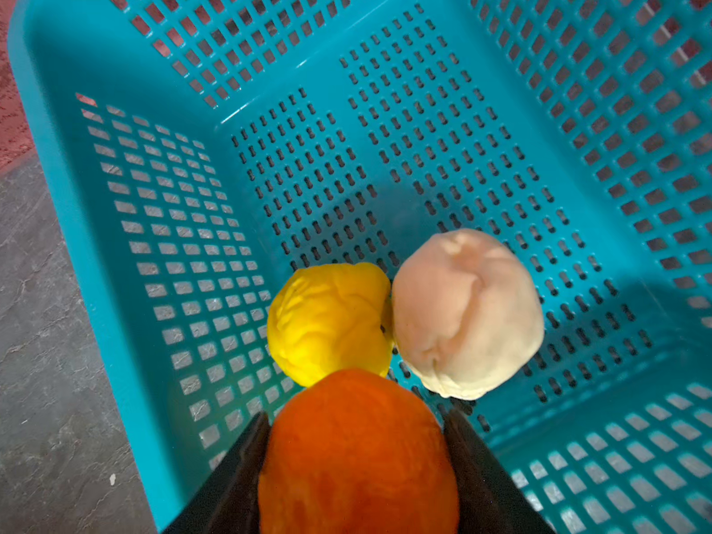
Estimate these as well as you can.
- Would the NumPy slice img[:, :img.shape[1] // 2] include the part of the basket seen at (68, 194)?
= yes
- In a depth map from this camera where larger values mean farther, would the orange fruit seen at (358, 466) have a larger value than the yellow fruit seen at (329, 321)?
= no
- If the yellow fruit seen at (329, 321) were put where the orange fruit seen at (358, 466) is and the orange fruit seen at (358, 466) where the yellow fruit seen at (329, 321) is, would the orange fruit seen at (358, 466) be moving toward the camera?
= no
